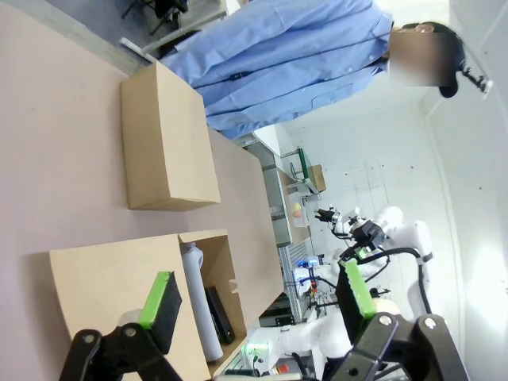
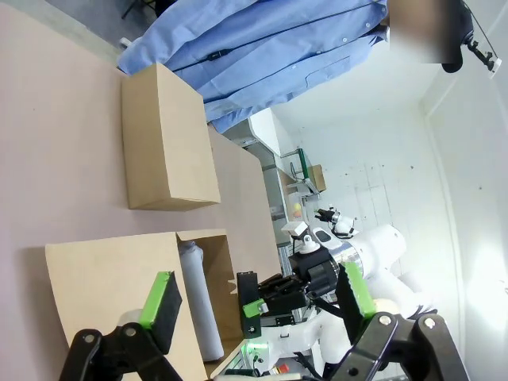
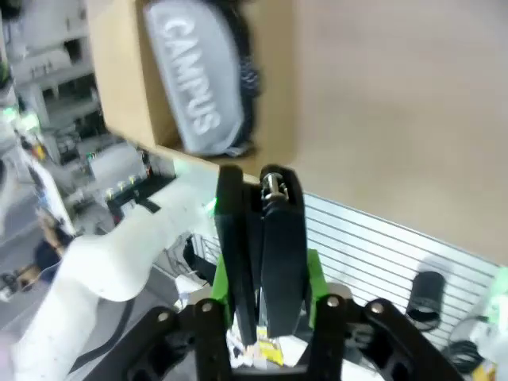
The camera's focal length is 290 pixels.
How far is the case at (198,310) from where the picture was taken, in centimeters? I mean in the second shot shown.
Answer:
~42 centimeters.
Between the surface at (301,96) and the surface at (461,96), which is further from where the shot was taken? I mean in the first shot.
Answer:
The surface at (461,96).
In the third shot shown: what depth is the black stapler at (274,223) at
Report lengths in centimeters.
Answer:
~10 centimeters.
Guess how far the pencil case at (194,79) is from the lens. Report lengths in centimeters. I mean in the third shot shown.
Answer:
~33 centimeters.
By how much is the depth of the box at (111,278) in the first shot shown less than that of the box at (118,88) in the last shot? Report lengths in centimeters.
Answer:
12 centimeters.
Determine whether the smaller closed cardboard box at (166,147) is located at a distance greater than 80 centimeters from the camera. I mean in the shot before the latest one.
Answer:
Nope.
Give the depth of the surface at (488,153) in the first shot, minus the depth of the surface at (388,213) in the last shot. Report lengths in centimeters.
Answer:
193 centimeters.
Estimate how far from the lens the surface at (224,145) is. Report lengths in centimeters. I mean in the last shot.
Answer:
~37 centimeters.
